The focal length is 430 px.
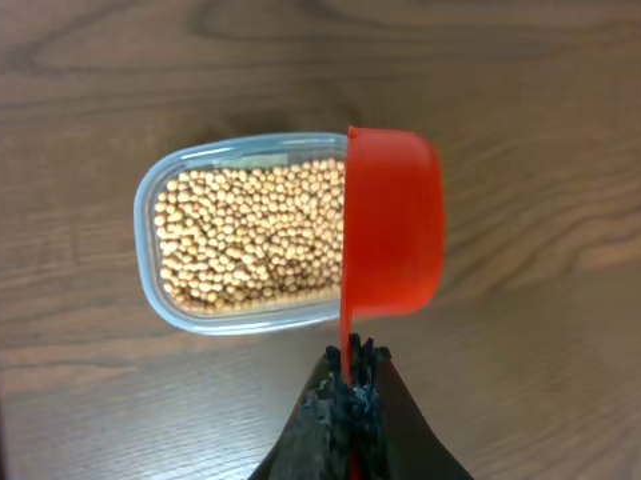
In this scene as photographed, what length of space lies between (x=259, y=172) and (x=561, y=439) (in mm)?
326

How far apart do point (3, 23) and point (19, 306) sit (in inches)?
8.48

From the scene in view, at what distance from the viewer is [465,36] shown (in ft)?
1.22

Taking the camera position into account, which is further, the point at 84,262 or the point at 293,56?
the point at 293,56

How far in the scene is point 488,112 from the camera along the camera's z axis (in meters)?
0.37

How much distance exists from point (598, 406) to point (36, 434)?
0.44 m

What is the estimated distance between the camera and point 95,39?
1.132 ft

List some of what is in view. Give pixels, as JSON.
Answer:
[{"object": "red scoop", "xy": [390, 220]}]

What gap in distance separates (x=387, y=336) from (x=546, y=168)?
0.664 feet

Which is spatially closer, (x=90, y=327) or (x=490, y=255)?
(x=90, y=327)

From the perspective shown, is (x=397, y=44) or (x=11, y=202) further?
(x=397, y=44)

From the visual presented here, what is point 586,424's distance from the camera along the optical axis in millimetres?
351

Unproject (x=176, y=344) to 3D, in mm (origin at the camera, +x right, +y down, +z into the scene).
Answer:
(-107, 79, 330)

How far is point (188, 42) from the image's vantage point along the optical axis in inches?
13.81

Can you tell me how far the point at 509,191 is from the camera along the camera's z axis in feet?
1.19

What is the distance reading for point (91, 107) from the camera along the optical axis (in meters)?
0.34

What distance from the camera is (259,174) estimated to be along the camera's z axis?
0.30m

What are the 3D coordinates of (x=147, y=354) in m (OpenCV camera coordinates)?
(-0.128, 0.085, 0.328)
